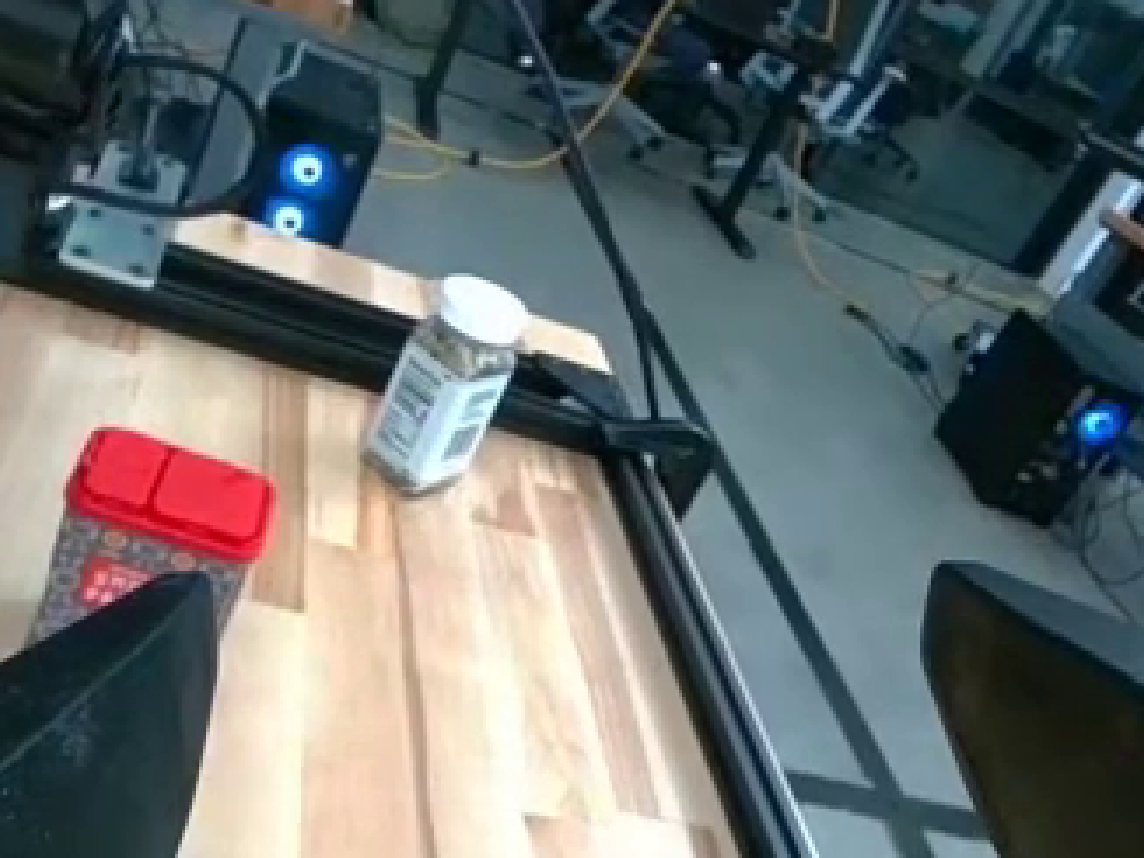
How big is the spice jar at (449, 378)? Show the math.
Real size ≈ 11.2 cm
Edge pixels: (396, 486), (496, 285)
Size in pixels = √((496 − 396)² + (486 − 285)²) = 225 px
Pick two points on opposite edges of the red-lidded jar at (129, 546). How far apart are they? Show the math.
Real size ≈ 5.9 cm
Edge pixels: (61, 530), (241, 574)
Size in pixels = √((241 − 61)² + (574 − 530)²) = 185 px
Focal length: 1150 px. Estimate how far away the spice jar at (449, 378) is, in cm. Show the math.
Depth = focal length × real size / size in pixels = 1150 × 11.2 / 225 = 57.2 cm
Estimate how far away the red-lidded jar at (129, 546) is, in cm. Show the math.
Depth = focal length × real size / size in pixels = 1150 × 5.9 / 185 = 36.7 cm
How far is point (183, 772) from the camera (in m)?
0.098
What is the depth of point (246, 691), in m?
0.428
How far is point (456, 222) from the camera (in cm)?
350.1
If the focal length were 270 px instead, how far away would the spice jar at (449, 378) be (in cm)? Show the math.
Depth = focal length × real size / size in pixels = 270 × 11.2 / 225 = 13.4 cm
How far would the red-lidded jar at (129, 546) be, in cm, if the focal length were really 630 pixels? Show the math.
Depth = focal length × real size / size in pixels = 630 × 5.9 / 185 = 20.1 cm
